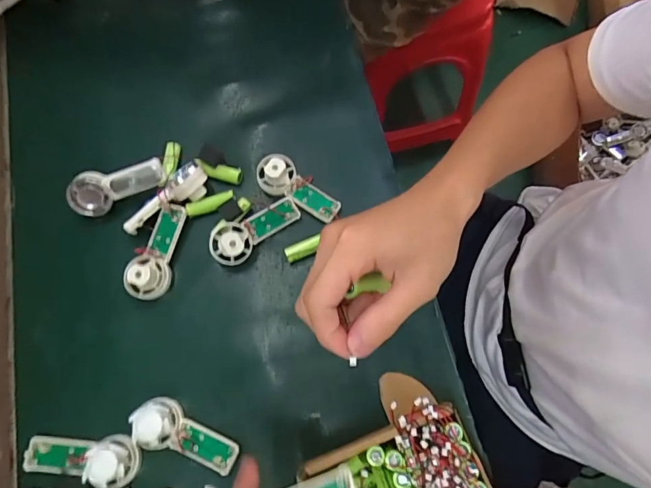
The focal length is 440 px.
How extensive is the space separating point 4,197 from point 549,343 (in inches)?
21.89

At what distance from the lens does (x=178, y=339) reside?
0.440 meters

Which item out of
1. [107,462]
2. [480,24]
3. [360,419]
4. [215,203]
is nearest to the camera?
[107,462]

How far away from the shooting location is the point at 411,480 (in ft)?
1.076

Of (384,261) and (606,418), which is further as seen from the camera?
(606,418)

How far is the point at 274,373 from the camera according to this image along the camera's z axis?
1.415 ft

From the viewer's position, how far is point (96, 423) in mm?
404

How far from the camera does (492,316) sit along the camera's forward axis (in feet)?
1.590

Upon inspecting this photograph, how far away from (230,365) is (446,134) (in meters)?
0.912

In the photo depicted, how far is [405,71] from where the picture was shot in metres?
0.974

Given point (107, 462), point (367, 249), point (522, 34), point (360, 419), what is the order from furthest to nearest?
1. point (522, 34)
2. point (360, 419)
3. point (107, 462)
4. point (367, 249)

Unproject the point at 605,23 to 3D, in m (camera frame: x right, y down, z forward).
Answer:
(0.222, -0.174, 0.334)

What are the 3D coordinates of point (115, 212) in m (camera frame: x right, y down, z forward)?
(-0.208, -0.031, 0.446)

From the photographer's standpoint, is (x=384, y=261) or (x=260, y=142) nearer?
(x=384, y=261)

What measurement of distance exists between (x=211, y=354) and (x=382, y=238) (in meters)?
0.261

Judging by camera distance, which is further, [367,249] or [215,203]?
[215,203]

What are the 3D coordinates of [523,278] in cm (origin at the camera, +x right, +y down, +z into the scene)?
(20.3, 3.5, 43.8)

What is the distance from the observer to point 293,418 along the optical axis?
0.415 metres

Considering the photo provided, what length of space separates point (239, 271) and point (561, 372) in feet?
1.024

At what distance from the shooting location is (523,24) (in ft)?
4.224

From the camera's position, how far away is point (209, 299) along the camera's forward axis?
44.5 centimetres

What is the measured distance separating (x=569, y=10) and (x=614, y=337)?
4.483 feet
